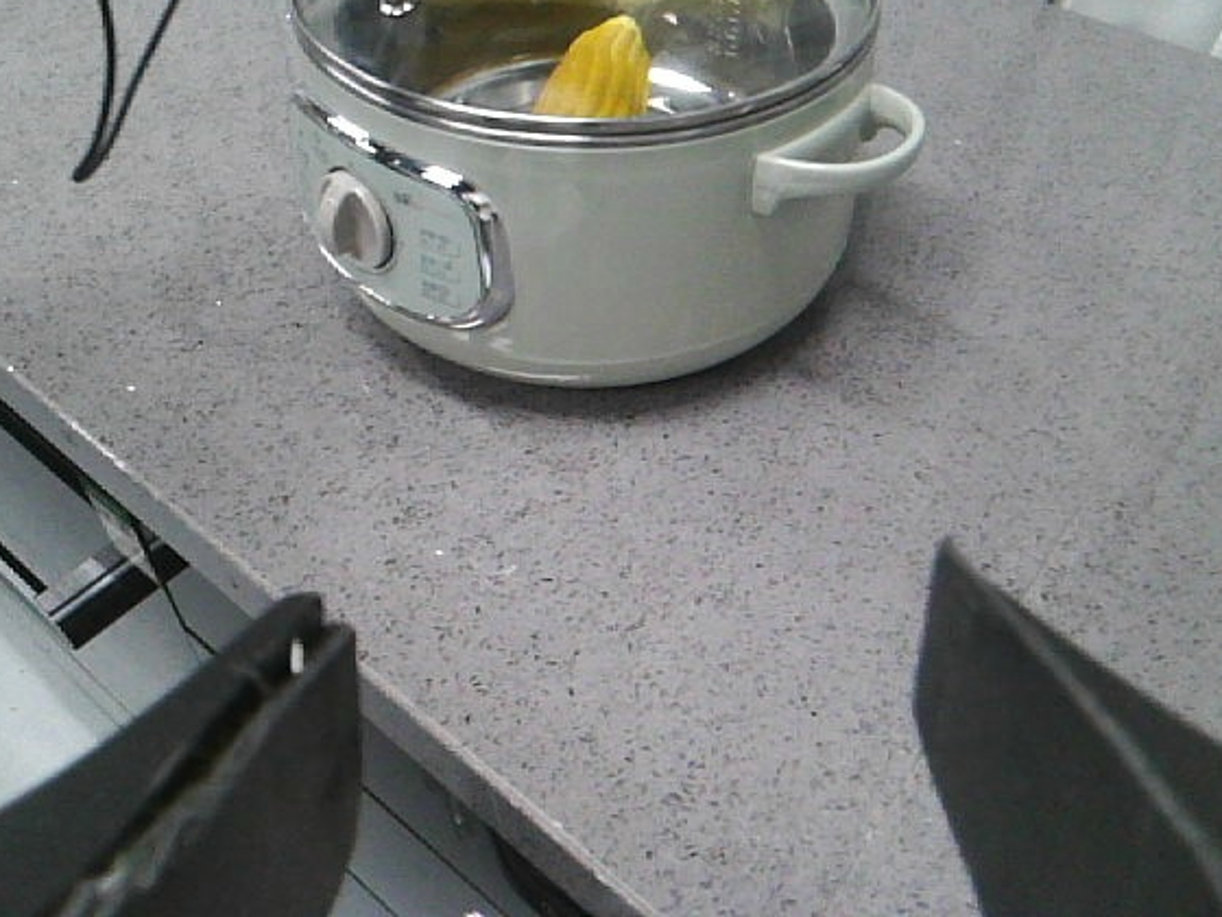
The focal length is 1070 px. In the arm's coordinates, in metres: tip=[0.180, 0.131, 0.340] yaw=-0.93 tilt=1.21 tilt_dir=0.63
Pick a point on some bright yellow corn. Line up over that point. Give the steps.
Bright yellow corn: at (601, 75)
Spot straight below the gripper: below the picture
Gap right in the picture: about -0.007 m
Gap up in the picture: about 0.385 m
Picture right, in the arm's axes = (cos(yaw), sin(yaw)) = (cos(-0.93), sin(-0.93)) = (0.598, -0.802)
Picture up, in the arm's axes = (-sin(yaw), cos(yaw)) = (0.802, 0.598)
Move = gap right * picture right + gap up * picture up = -0.007 * (0.598, -0.802) + 0.385 * (0.802, 0.598) = (0.305, 0.236) m
New position = tip + move = (0.180, 0.131) + (0.305, 0.236) = (0.485, 0.367) m
Length of the move = sqrt(0.305^2 + 0.236^2) = 0.386 m
Lined up already (within 0.02 m)? 0.386 >= 0.02, so no
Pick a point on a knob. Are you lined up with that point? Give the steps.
Knob: at (352, 228)
Spot straight below the gripper: below the picture
Gap right in the picture: about -0.101 m
Gap up in the picture: about 0.273 m
Picture right, in the arm's axes = (cos(yaw), sin(yaw)) = (cos(-0.93), sin(-0.93)) = (0.598, -0.802)
Picture up, in the arm's axes = (-sin(yaw), cos(yaw)) = (0.802, 0.598)
Move = gap right * picture right + gap up * picture up = -0.101 * (0.598, -0.802) + 0.273 * (0.802, 0.598) = (0.159, 0.244) m
New position = tip + move = (0.180, 0.131) + (0.159, 0.244) = (0.339, 0.375) m
Length of the move = sqrt(0.159^2 + 0.244^2) = 0.291 m
Lined up (within 0.02 m)? 0.291 >= 0.02, so no
